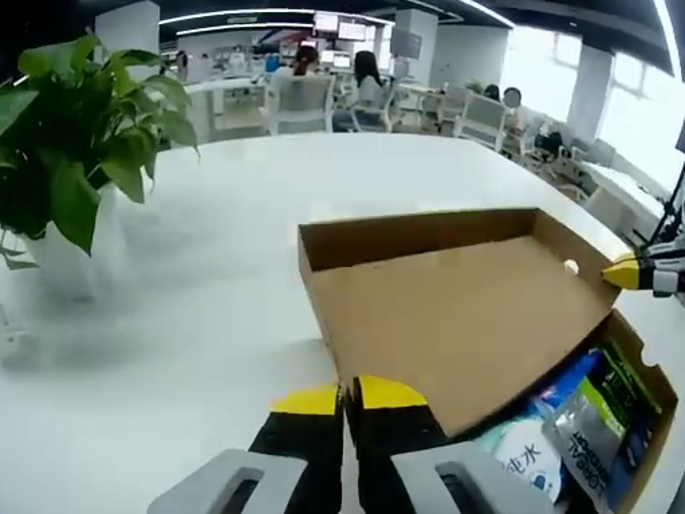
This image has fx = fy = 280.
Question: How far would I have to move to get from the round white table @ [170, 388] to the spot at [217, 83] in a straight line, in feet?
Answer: 10.3 ft

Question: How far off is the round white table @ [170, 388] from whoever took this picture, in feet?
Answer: 0.7 ft

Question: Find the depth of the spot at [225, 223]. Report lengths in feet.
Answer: 1.3 ft

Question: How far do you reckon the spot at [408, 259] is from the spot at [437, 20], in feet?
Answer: 25.2 ft

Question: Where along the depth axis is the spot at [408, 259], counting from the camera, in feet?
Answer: 0.8 ft

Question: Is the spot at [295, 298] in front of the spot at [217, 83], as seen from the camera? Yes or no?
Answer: yes

